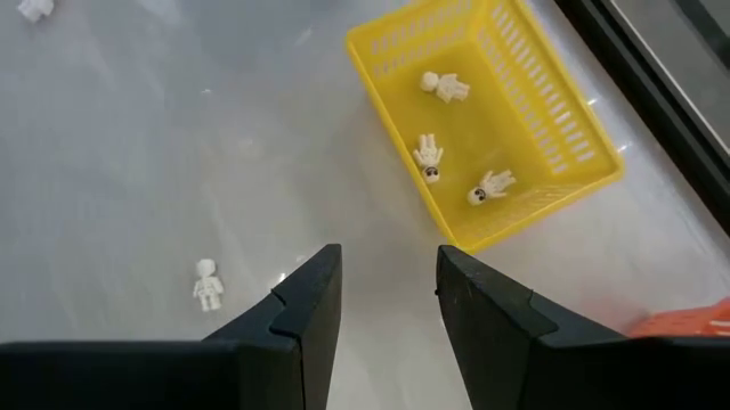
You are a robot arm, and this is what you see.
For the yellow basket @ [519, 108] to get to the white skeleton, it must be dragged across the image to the left.
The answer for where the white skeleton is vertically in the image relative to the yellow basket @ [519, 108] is down.
